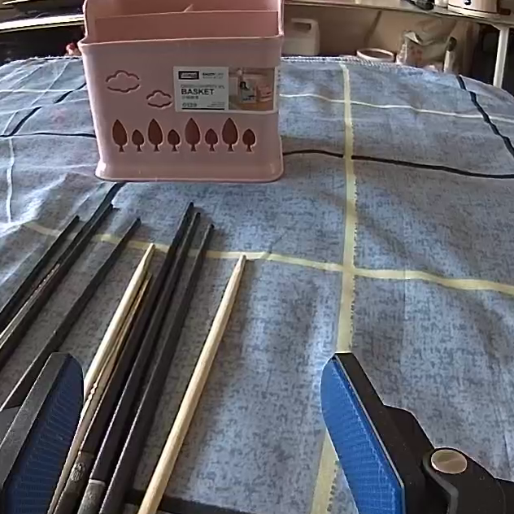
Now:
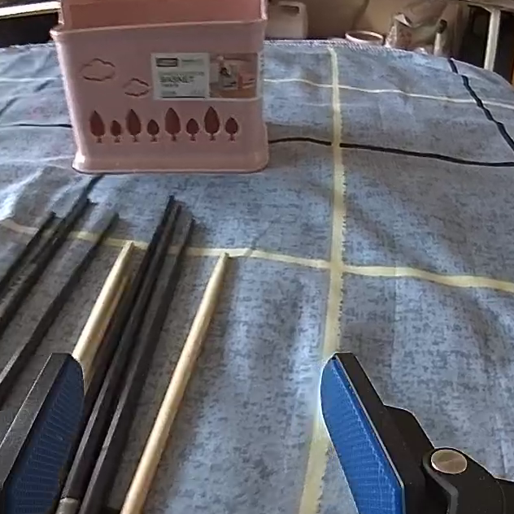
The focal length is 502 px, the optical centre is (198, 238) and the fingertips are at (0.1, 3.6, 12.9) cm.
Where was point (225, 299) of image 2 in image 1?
[243, 298]
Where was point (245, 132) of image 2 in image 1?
[261, 143]
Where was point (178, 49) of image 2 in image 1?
[199, 62]
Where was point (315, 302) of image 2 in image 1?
[329, 302]
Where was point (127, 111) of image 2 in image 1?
[149, 121]
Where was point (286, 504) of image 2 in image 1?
[303, 486]
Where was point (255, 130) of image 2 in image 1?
[271, 142]
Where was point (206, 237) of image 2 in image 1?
[224, 242]
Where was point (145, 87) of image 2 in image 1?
[167, 98]
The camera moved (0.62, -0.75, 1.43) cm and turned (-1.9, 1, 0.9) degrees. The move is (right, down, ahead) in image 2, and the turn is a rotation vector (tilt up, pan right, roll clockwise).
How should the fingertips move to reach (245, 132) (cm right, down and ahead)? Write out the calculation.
Same point in image 1: (261, 143)
Lens distortion: small
With the camera's turn undone = (261, 143) rotated by (1.9, -1, -0.9) degrees = (251, 125)
Disparity in y = 125 − 132 = -7 px, too small to triangulate
Estimated depth ≈ 34.8 cm
Right of the camera ≈ 3.3 cm
Down from the camera ≈ -7.5 cm
Offset = (right, down, depth) − fingertips = (3.3, -7.5, 34.8) − (0.1, 3.6, 12.9) = (3.2, -11.1, 21.9) cm
Would closing now pinch that exact spot? no
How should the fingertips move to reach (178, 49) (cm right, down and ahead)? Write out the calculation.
Same point in image 1: (199, 62)
Lens distortion: small
With the camera's turn undone = (199, 62) rotated by (1.9, -1, -0.9) degrees = (187, 43)
Disparity in x = 187 − 178 = 9 px, too small to triangulate
Estimated depth ≈ 31.2 cm
Right of the camera ≈ -1.3 cm
Down from the camera ≈ -12.4 cm
Offset = (right, down, depth) − fingertips = (-1.3, -12.4, 31.2) − (0.1, 3.6, 12.9) = (-1.4, -16.0, 18.3) cm
Would closing now pinch that exact spot? no
